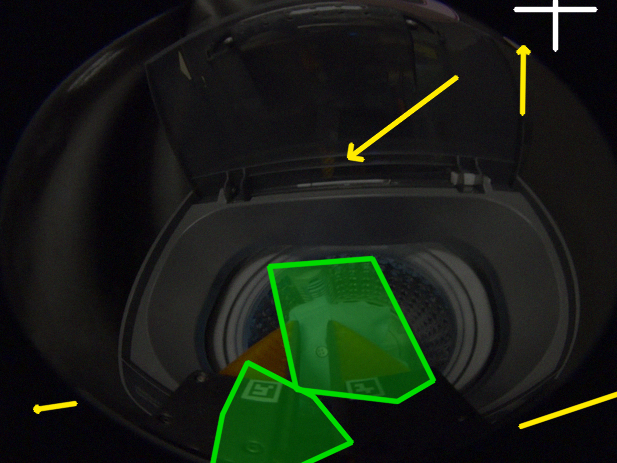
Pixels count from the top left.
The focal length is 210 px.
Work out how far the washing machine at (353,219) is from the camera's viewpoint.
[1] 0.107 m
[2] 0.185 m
2
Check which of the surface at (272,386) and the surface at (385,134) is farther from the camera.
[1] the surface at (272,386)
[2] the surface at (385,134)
2
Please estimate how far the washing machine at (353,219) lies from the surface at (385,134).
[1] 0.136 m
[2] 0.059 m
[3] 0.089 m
3
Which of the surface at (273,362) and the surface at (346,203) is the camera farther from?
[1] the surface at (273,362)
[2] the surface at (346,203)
2
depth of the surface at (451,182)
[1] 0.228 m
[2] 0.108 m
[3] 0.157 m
3
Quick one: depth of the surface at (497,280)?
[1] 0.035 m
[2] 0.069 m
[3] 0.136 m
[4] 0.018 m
3
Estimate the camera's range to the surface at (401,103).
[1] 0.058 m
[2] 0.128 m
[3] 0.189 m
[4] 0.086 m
2
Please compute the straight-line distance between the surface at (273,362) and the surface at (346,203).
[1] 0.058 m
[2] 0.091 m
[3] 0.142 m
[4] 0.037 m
3
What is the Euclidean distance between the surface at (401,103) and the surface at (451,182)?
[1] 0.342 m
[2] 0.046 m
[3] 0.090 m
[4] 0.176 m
3
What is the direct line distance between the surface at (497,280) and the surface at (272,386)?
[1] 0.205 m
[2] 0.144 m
1
